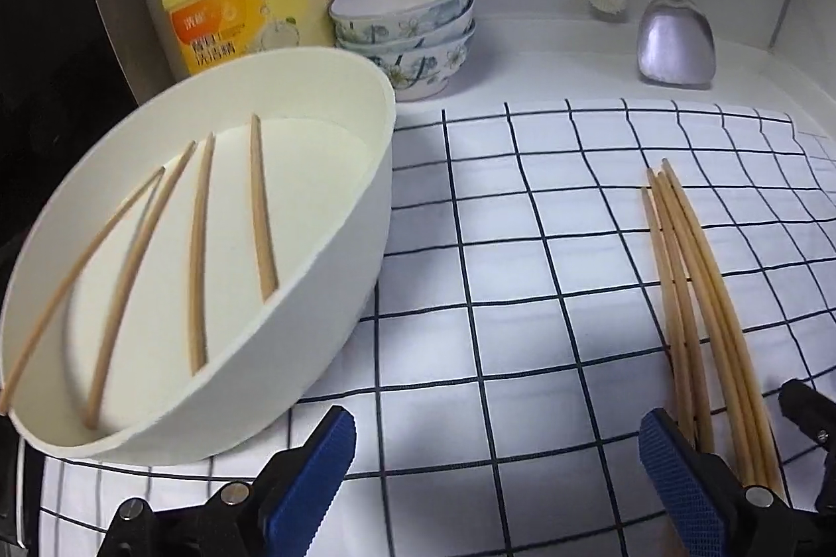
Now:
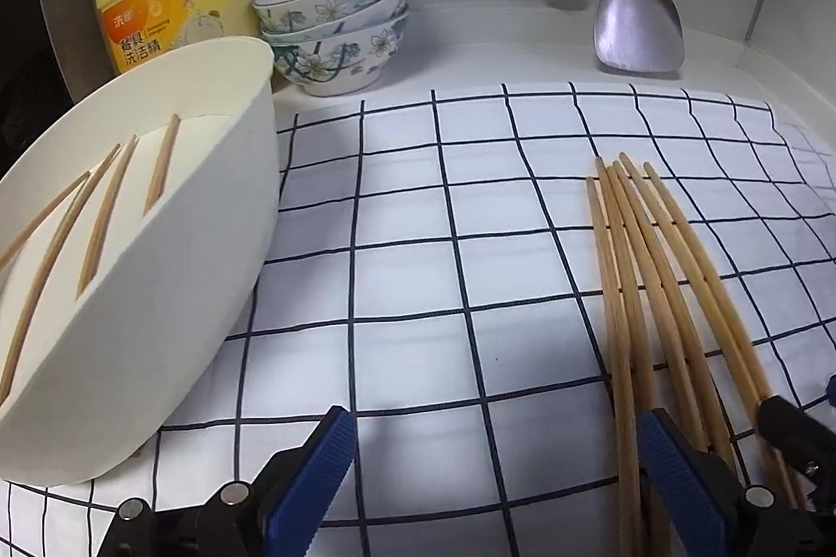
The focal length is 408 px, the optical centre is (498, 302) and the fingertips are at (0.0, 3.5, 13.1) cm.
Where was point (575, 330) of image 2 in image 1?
[641, 313]
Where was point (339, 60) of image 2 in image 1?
[418, 71]
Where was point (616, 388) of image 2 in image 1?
[674, 356]
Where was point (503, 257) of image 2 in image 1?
[581, 254]
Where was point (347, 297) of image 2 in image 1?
[462, 285]
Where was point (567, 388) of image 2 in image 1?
[636, 356]
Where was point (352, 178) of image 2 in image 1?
[446, 182]
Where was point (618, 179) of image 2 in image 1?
[665, 187]
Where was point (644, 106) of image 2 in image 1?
[684, 121]
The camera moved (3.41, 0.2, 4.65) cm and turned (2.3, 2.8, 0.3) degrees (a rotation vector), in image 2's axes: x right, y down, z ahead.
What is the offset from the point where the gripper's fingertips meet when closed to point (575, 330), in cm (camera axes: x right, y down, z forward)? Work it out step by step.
Same point in image 1: (641, 313)
Lens distortion: too large to triangulate
Depth by eye ≈ 16.2 cm
Right of the camera = (x - centre x) · depth / focal length = (575 - 498) · 16.2 / 408 = 3.1 cm
Down from the camera = (y - centre y) · depth / focal length = (330 - 302) · 16.2 / 408 = 1.1 cm
Offset = (right, down, depth) - fingertips = (3.1, 1.1, 16.2) - (0.0, 3.5, 13.1) = (3.1, -2.4, 3.1) cm
Between the fingers? no
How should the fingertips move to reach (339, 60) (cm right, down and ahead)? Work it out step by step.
Same point in image 1: (418, 71)
Lens distortion: too large to triangulate
Depth by eye ≈ 23.2 cm
Right of the camera ≈ -11.1 cm
Down from the camera ≈ -16.9 cm
Offset = (right, down, depth) - fingertips = (-11.1, -16.9, 23.2) - (0.0, 3.5, 13.1) = (-11.1, -20.4, 10.1) cm
Between the fingers? no
